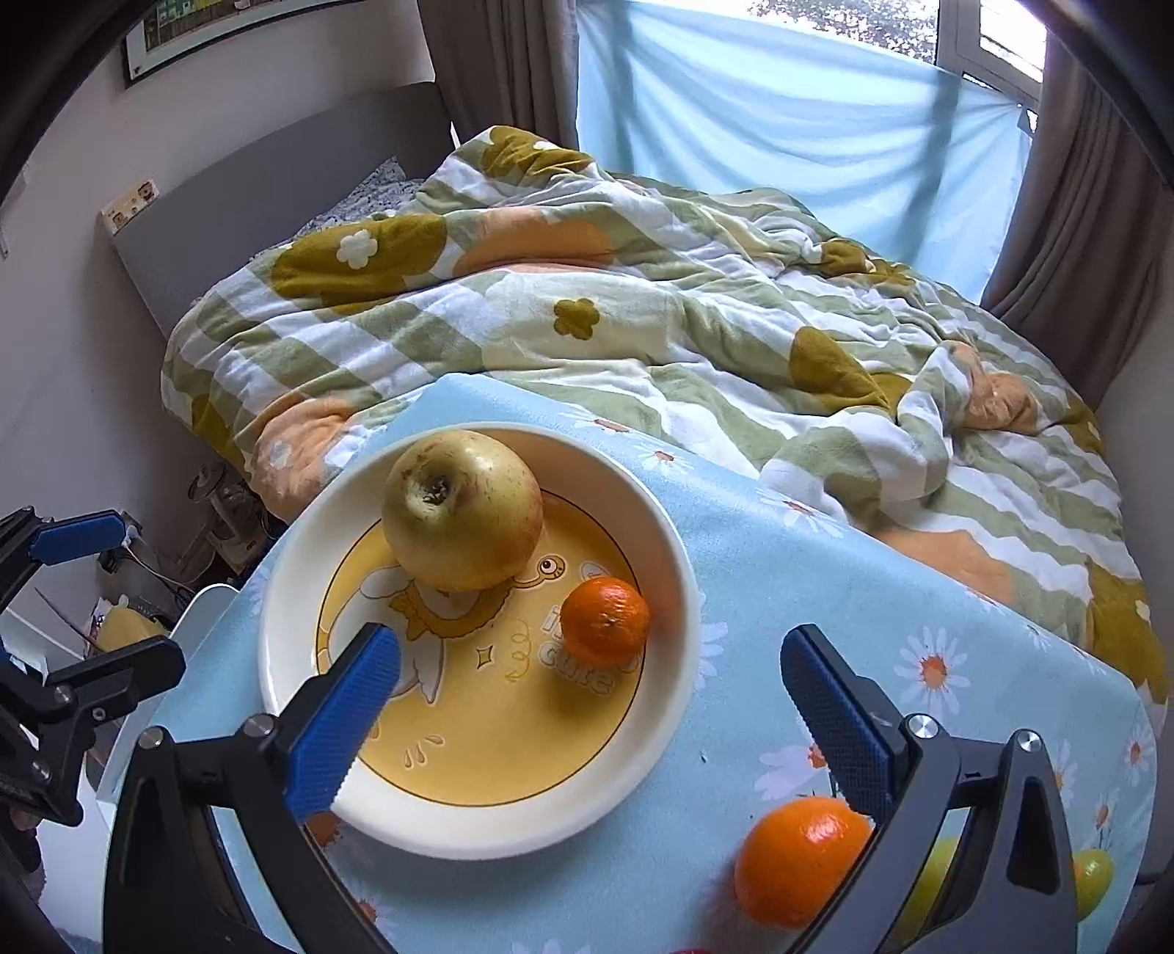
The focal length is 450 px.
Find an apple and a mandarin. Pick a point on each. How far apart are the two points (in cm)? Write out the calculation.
Apple: pixel (461, 509), depth: about 16.5 cm
Mandarin: pixel (604, 621), depth: about 16.7 cm
Offset in the image plane: about 6.8 cm
Depth offset = 16.7 - 16.5 = 0.2 cm
Straight-line distance = sqrt(offset in the image plane^2 + depth offset^2) = sqrt(6.8^2 + 0.2^2) = 6.8 cm
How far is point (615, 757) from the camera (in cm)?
14.8
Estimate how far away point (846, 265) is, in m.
0.72
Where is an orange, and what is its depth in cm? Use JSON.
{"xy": [799, 859], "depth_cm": 10.5}
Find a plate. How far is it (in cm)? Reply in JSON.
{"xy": [293, 587], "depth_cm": 18.7}
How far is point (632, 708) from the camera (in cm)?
16.7
